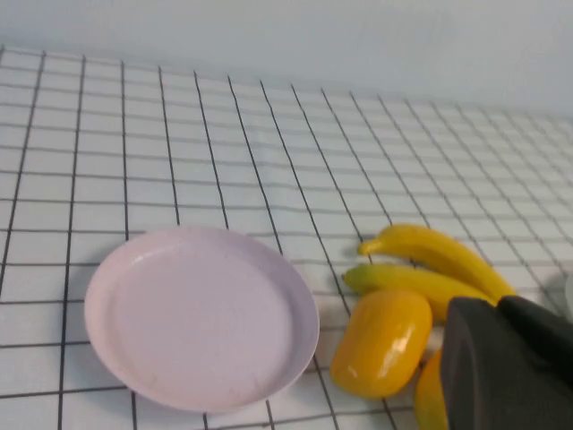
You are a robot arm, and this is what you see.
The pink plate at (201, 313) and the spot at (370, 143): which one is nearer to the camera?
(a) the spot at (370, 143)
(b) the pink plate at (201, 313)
(b) the pink plate at (201, 313)
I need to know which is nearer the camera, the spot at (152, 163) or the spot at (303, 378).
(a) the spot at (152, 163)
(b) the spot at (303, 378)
(b) the spot at (303, 378)
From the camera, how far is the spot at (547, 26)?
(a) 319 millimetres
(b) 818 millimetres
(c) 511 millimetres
(b) 818 millimetres
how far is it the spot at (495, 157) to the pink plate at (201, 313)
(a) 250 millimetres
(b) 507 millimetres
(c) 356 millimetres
(b) 507 millimetres
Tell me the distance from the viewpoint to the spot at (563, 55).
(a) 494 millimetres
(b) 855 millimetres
(b) 855 millimetres
